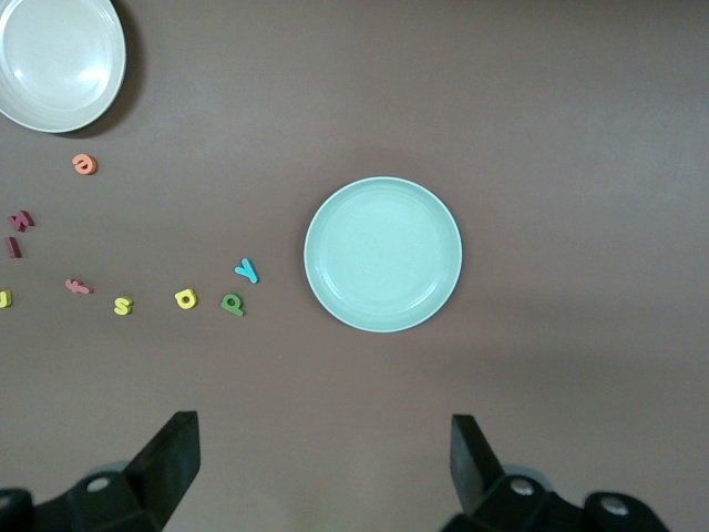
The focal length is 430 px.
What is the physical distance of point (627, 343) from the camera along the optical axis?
57.2 centimetres

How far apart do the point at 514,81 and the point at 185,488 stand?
0.543 m

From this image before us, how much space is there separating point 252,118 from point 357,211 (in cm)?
17.8

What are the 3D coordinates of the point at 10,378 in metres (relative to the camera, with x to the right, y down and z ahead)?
(-0.515, 0.164, 0.630)

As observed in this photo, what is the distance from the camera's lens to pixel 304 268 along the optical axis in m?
0.575

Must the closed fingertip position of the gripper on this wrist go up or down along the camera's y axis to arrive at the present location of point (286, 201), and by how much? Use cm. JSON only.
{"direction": "up", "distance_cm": 14.6}

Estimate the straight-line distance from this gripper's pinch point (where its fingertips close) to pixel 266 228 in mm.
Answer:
432

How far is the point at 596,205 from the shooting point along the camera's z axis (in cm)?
54.1

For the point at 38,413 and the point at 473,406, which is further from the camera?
the point at 38,413

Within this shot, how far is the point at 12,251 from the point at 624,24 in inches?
32.95

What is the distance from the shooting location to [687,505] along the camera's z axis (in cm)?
61.2

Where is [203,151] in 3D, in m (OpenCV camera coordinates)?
(-0.199, -0.151, 0.552)

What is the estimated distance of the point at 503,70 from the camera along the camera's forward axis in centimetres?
51.6

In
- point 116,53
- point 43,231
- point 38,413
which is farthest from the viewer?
point 38,413

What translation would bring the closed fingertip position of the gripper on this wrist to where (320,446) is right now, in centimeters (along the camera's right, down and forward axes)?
(-4.3, 20.1, 46.2)

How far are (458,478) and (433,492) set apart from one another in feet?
1.849

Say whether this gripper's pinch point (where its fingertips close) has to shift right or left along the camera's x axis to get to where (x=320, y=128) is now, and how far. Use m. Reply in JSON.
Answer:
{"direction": "left", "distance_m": 0.035}

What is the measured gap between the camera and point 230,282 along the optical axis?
22.99 inches

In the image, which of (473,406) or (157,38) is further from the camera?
(473,406)

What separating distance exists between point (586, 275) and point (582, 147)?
16.3cm

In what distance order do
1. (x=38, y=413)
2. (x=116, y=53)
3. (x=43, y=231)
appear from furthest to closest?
(x=38, y=413)
(x=43, y=231)
(x=116, y=53)

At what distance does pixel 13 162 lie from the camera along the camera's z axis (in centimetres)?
56.8

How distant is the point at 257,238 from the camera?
1.871ft

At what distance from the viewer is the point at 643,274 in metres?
0.554

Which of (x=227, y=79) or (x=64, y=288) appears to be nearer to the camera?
(x=227, y=79)

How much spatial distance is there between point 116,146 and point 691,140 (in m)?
0.725

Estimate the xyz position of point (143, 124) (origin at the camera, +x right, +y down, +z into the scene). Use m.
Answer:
(-0.276, -0.185, 0.549)
